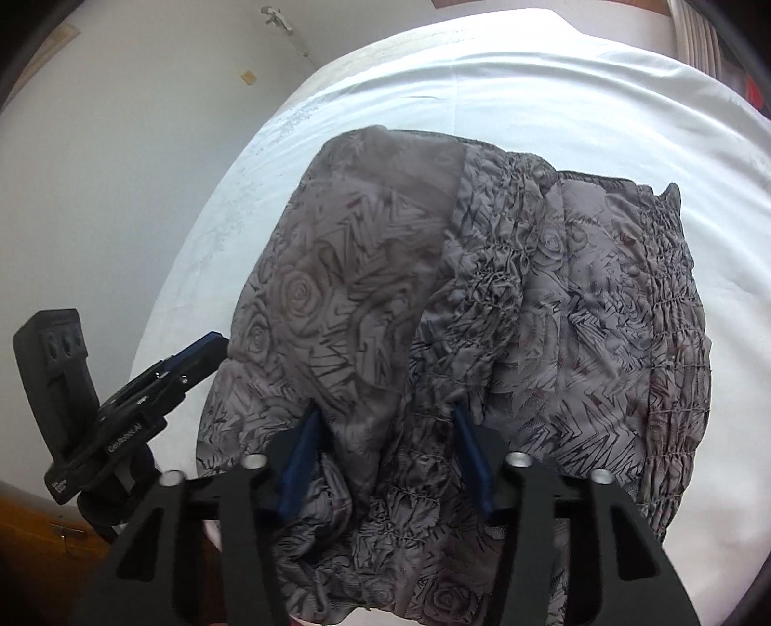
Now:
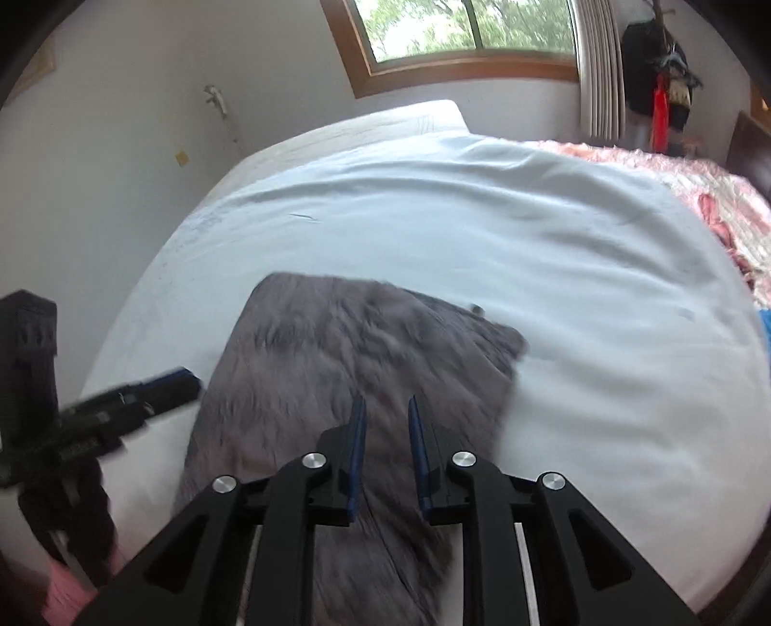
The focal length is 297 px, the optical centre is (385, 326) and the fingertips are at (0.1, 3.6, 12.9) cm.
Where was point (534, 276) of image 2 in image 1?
[720, 195]
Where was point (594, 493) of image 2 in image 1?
out of view
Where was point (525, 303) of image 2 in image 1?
[723, 224]
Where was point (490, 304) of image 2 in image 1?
[690, 212]
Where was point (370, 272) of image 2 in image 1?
[536, 150]
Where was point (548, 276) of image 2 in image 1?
[733, 201]
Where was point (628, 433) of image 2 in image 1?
out of view
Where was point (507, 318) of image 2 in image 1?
[707, 236]
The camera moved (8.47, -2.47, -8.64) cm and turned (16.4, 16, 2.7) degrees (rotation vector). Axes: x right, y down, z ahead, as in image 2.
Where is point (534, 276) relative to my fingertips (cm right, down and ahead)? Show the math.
Match in image 1: (720, 195)
Lens distortion: too large to triangulate
Depth by eye: about 28.3 cm
Right of the camera: about 15.7 cm
Down from the camera: about -5.4 cm
From the fingertips = (right, down, depth) - fingertips = (15.7, -5.4, 28.3) - (0.1, 3.6, 12.9) = (15.6, -9.0, 15.4) cm
If I closed now, would that point be between the fingertips? no
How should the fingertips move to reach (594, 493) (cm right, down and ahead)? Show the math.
Match in image 1: out of view, so can't triangulate
Depth by eye: about 15.4 cm
Right of the camera: about 15.7 cm
Down from the camera: about 12.5 cm
From the fingertips = (right, down, depth) - fingertips = (15.7, 12.5, 15.4) - (0.1, 3.6, 12.9) = (15.6, 8.9, 2.5) cm
If I closed now, would that point be between the fingertips? no
